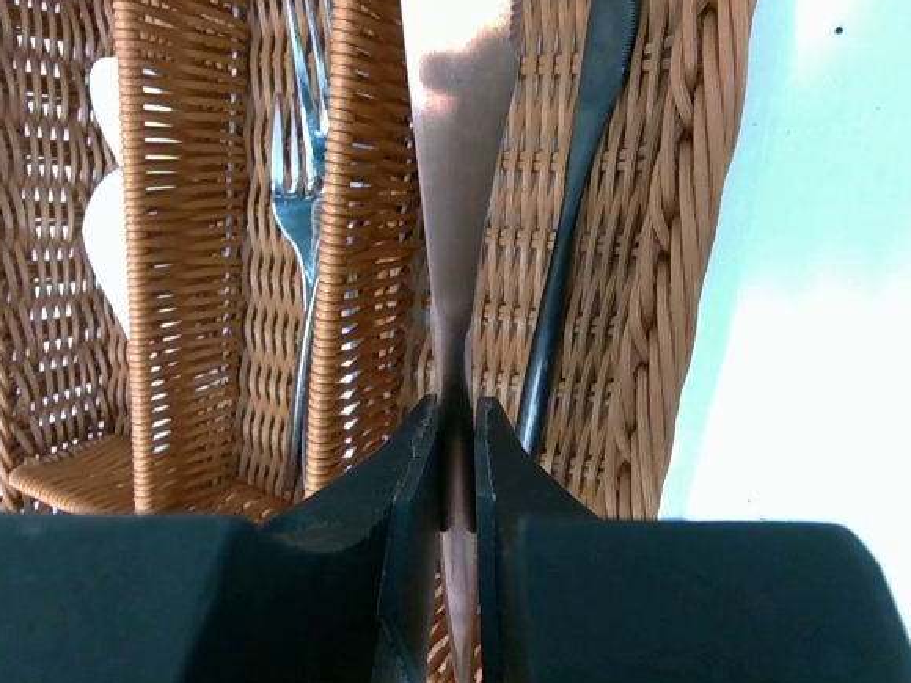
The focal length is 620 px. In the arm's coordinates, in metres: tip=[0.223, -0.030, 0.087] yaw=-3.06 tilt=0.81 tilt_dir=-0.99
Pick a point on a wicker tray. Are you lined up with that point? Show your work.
Wicker tray: pixel (85, 432)
Going straight down, the gripper lands at: (560, 358)
Error right in the picture ≈ -0.245 m
Error up in the picture ≈ -0.058 m
Picture right, in the arm's axes = (cos(yaw), sin(yaw)) = (cos(-3.06), sin(-3.06)) = (-0.997, -0.082)
Picture up, in the arm's axes = (-sin(yaw), cos(yaw)) = (0.082, -0.997)
Move = error right · picture right + error up · picture up = -0.245 · (-0.997, -0.082) + (-0.058) · (0.082, -0.997) = (0.240, 0.078) m
Target = tip + move = (0.223, -0.030) + (0.240, 0.078) = (0.463, 0.048) m
Distance to move = √(0.240² + 0.078²) = 0.252 m
Lined up (within 0.02 m)? 0.252 ≥ 0.02, so no
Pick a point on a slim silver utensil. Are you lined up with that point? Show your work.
Slim silver utensil: pixel (459, 5)
Going straight down, the gripper lands at: (560, 358)
Error right in the picture ≈ 0.020 m (as if seen from straight overhead; perspective puts the point's pixel left of the landing spot)
Error up in the picture ≈ 0.079 m
Picture right, in the arm's axes = (cos(yaw), sin(yaw)) = (cos(-3.06), sin(-3.06)) = (-0.997, -0.082)
Picture up, in the arm's axes = (-sin(yaw), cos(yaw)) = (0.082, -0.997)
Move = error right · picture right + error up · picture up = 0.020 · (-0.997, -0.082) + 0.079 · (0.082, -0.997) = (-0.013, -0.080) m
Target = tip + move = (0.223, -0.030) + (-0.013, -0.080) = (0.210, -0.110) m
Distance to move = √((-0.013)² + (-0.080)²) = 0.081 m
Lined up (within 0.02 m)? 0.081 ≥ 0.02, so no
